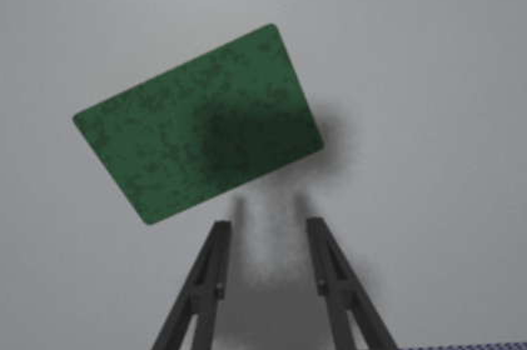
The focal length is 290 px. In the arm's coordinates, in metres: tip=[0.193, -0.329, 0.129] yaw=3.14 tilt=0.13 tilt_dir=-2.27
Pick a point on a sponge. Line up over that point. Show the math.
Sponge: pixel (203, 126)
Where the gripper would land: (258, 164)
Gap right in the image ≈ -0.024 m
Gap up in the image ≈ 0.029 m
Image right, in the arm's axes = (cos(yaw), sin(yaw)) = (cos(3.14), sin(3.14)) = (-1.000, 0.002)
Image up, in the arm's axes = (-sin(yaw), cos(yaw)) = (-0.002, -1.000)
Move = gap right × image right + gap up × image up = -0.024 × (-1.000, 0.002) + 0.029 × (-0.002, -1.000) = (0.024, -0.029) m
New position = tip + move = (0.193, -0.329) + (0.024, -0.029) = (0.217, -0.358) m
Distance to move = √(0.024² + (-0.029)²) = 0.038 m
Lined up before moving (within 0.02 m)? 0.038 ≥ 0.02, so no
